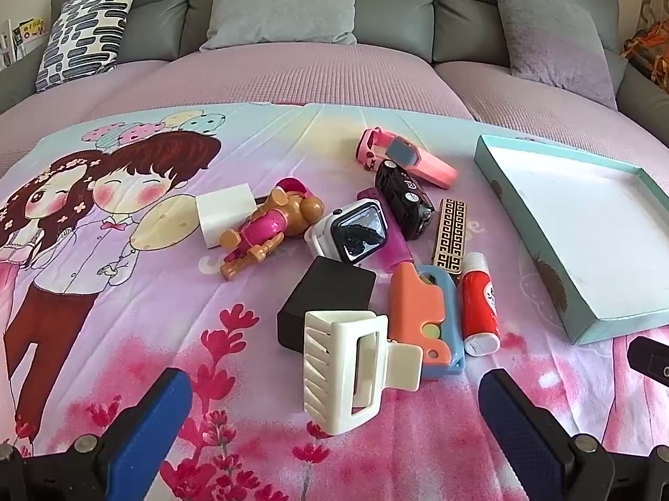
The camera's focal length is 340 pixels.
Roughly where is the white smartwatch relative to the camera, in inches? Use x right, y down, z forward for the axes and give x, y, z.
(0.4, -0.9, 7.8)
